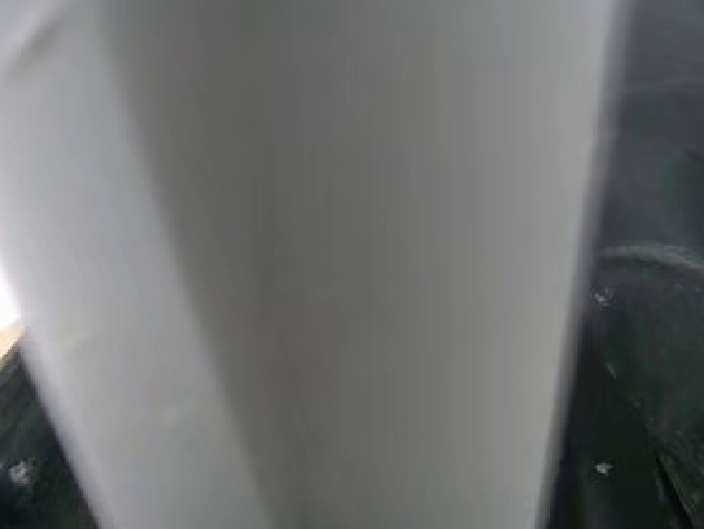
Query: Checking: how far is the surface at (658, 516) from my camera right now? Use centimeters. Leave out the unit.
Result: 7
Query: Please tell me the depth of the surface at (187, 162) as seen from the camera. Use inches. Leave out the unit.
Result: 4
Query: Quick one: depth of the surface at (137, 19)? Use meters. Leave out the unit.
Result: 0.07
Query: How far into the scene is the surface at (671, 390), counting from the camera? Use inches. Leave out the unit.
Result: 2
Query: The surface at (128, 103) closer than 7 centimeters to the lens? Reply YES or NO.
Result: NO
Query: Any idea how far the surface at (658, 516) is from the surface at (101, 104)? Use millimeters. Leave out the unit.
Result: 88
